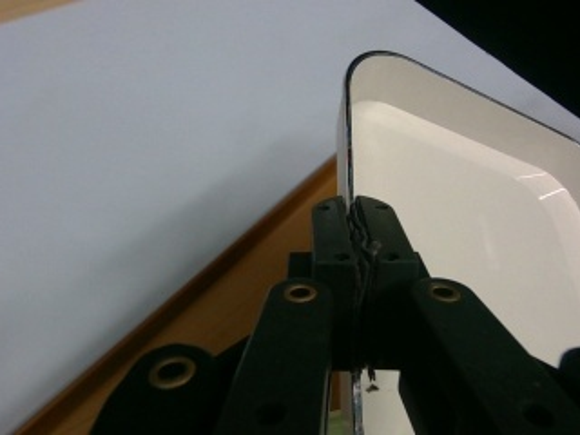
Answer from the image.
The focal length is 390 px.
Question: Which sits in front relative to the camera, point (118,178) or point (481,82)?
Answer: It's point (118,178).

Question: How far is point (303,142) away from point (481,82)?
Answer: Close to 22.5 cm.

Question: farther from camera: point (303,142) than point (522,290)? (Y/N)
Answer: Y.

